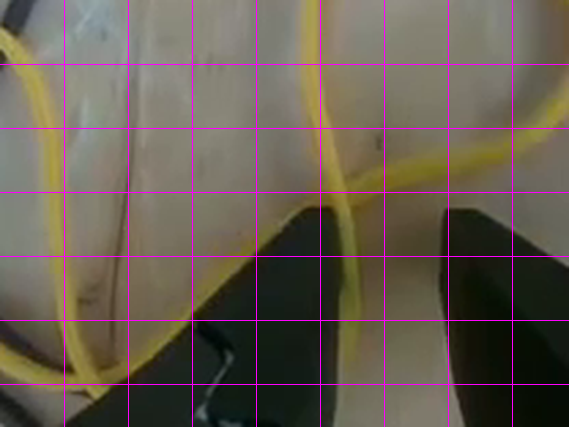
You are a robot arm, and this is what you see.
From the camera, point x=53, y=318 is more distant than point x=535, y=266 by 31 millimeters.
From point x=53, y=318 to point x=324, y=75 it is 49 millimeters.
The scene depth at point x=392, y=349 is 114 millimeters.
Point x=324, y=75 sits 111 millimeters from the camera.
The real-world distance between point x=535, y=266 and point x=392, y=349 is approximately 28 millimeters.
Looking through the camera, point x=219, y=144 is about 114 millimeters away.
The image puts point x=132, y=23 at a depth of 114 millimeters.
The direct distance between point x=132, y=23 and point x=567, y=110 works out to 56 millimeters.
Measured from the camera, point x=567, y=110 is 104 millimeters away.
